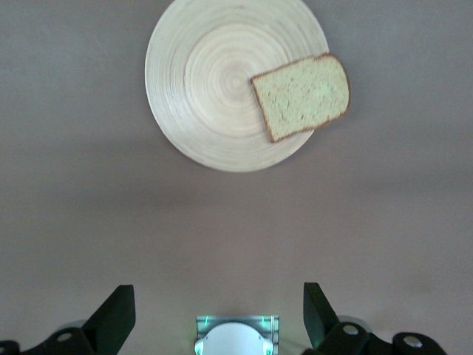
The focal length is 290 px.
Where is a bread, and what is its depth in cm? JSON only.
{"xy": [303, 96], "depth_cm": 45.5}
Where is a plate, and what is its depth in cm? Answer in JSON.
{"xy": [207, 89], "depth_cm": 49.7}
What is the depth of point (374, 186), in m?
0.552
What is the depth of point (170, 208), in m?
0.577
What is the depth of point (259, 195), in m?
0.566
